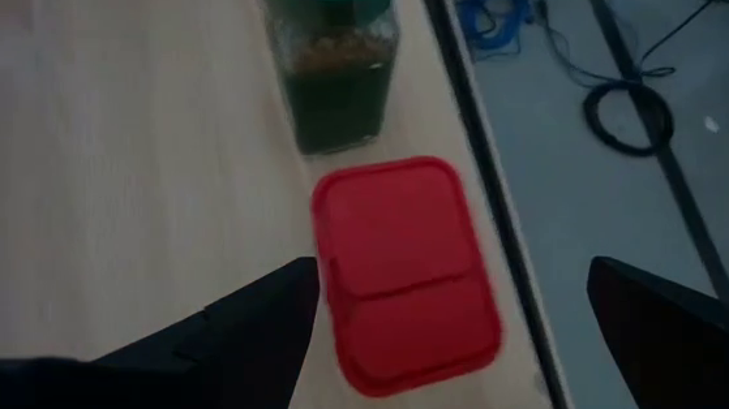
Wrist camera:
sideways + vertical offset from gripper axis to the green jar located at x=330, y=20 left: 3.5cm and up: 6.3cm
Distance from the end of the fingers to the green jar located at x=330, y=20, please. 8.3cm
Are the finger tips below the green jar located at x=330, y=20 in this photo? yes
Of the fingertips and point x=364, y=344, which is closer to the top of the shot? the fingertips
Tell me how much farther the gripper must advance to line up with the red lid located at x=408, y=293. 1.0cm
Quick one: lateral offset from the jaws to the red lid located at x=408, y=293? left: 1.2cm
